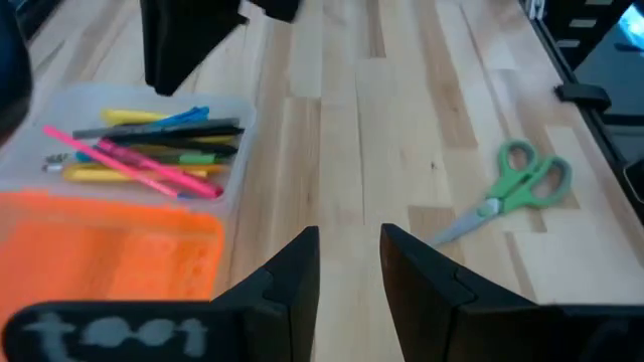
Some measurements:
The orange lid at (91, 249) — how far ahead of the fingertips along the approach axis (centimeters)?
15.1
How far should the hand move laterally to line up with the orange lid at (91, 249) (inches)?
left 8.5
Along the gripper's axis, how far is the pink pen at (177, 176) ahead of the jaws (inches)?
7.5
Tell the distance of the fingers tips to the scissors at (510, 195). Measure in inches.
10.8
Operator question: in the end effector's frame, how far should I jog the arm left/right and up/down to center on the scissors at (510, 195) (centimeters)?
right 17.4; down 6.5
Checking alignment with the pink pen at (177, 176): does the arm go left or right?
left
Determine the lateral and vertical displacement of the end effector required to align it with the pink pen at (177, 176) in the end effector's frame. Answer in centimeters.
left 14.8; down 4.1
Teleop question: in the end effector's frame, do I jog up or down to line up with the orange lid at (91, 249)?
down
